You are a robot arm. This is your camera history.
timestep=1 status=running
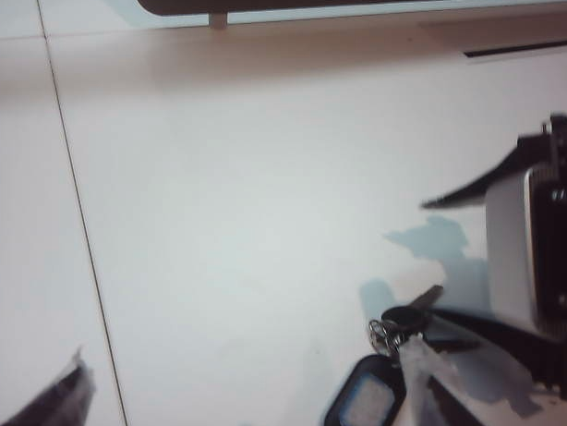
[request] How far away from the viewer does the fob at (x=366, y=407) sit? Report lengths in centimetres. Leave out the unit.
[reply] 24.5
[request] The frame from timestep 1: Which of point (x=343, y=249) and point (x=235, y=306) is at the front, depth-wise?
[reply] point (x=235, y=306)
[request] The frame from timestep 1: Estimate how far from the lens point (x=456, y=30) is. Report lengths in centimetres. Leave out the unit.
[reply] 63.6
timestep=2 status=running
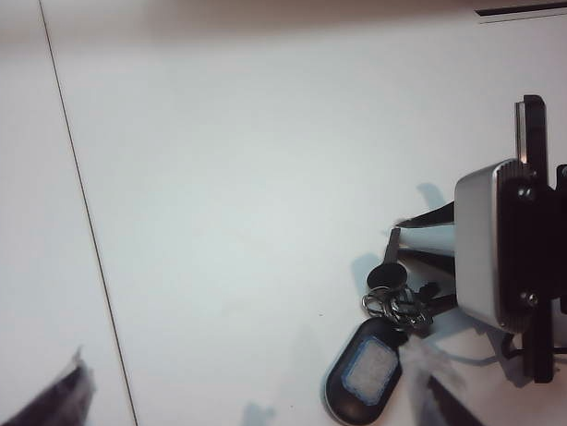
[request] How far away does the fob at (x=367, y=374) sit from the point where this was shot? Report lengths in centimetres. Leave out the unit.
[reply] 24.0
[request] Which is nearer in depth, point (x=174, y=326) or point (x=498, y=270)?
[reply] point (x=498, y=270)
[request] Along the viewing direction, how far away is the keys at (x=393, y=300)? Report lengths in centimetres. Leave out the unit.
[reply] 28.2
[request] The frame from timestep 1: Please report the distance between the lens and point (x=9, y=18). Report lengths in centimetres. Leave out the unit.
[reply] 49.0
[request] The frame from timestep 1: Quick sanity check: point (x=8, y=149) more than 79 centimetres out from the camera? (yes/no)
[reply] no
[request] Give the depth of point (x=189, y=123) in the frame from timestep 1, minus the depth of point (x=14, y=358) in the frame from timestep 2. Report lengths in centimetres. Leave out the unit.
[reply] 18.0
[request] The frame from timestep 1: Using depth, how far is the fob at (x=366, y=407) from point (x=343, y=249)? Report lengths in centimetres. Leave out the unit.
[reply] 12.6
